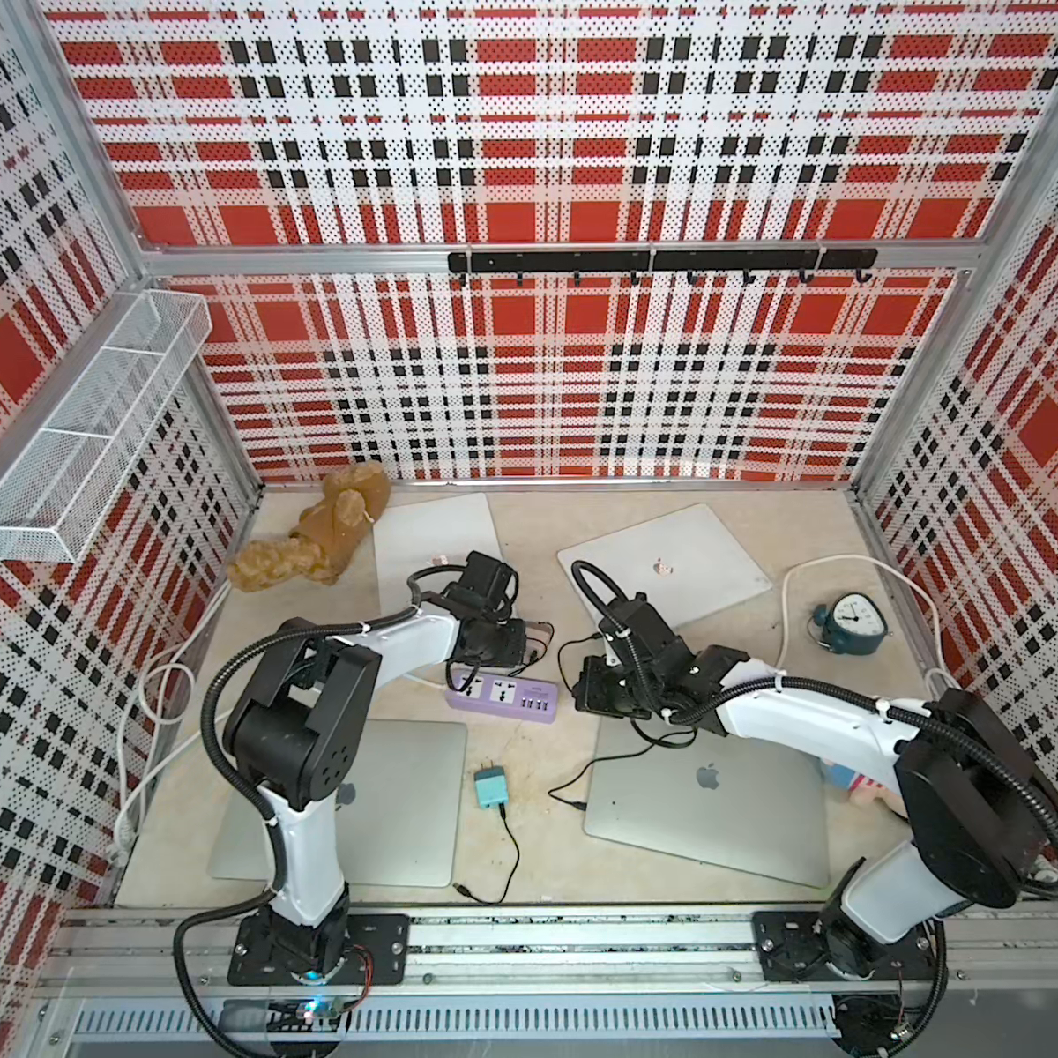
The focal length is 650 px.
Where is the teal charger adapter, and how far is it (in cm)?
(491, 786), 85.7 cm
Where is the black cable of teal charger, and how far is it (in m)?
(460, 888), 0.794 m
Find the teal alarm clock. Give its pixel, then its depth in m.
(855, 623), 0.988 m
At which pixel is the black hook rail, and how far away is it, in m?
(691, 261), 0.904 m
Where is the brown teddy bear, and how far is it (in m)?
(320, 547), 1.032 m
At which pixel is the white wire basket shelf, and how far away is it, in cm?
(46, 504), 69.5 cm
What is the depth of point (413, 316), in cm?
101.0
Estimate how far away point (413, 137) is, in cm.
80.6
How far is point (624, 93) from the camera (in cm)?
77.1
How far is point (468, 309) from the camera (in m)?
1.002
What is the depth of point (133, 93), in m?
0.771
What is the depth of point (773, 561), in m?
1.119
